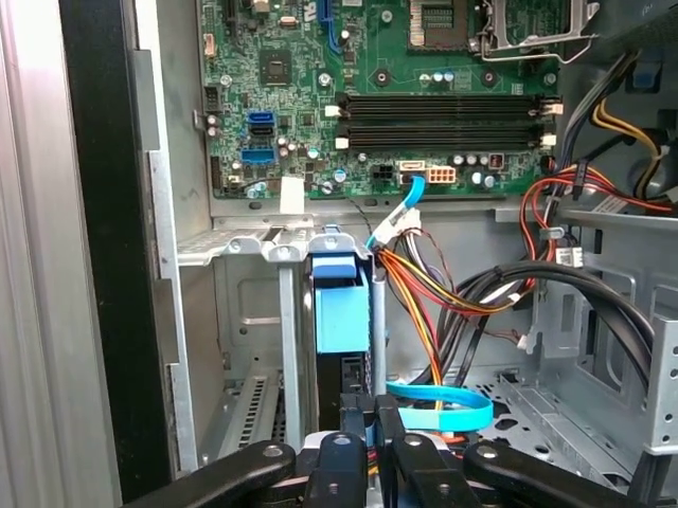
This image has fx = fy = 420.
Input: What's the depth to the disk at [342, 316]? Give it in centimeters. Round it. Spell it out.
Output: Seventeen centimetres.
Input: Please give distance of the disk at [342, 316] from the surface at [524, 442]. Give it in centimeters. Round it. Spell it out.
Output: Seventeen centimetres.
Input: Please determine how far apart the surface at [247, 414] and the surface at [389, 156] are. Give it in centimeters. Round it. Spell it out.
Output: Twenty centimetres.
Input: Depth-wise, which is further back, the surface at [247, 414] or the surface at [481, 361]?
Output: The surface at [481, 361].
Input: In this picture, how far from the camera is the surface at [604, 100]? Give it in centimeters. Round it. Spell it out.
Output: Twenty-eight centimetres.
Input: Please tell me the depth of the surface at [389, 156] as seen from the camera. Give it in centimeters. Round it. Spell it out.
Output: Twenty-nine centimetres.
Input: How far from the camera would you say the surface at [333, 48] is? Give it in centimeters. Round it. Spell it out.
Output: Twenty-seven centimetres.
